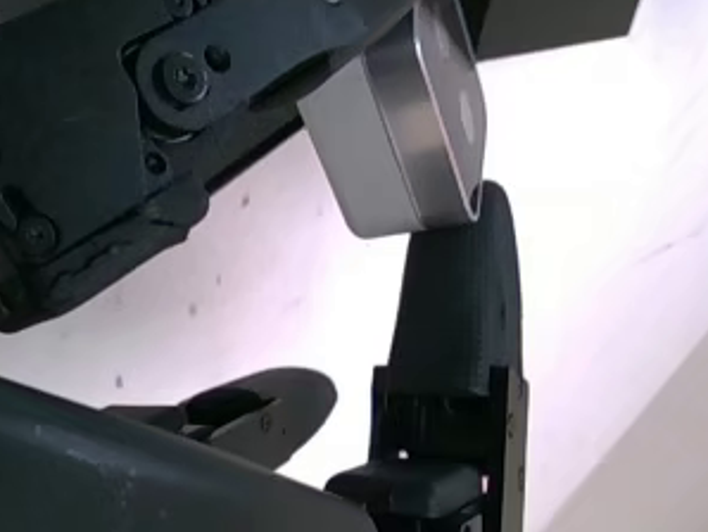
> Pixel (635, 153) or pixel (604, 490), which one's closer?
It looks like pixel (635, 153) is nearer.
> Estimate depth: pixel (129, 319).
Approximately 25.7 centimetres.
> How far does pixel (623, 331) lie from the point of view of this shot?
The depth is 59.9 centimetres.
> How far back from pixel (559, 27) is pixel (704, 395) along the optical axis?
Close to 78.7 centimetres.
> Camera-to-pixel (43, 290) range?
Somewhere near 8.4 centimetres.
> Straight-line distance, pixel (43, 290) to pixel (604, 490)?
About 101.6 centimetres.
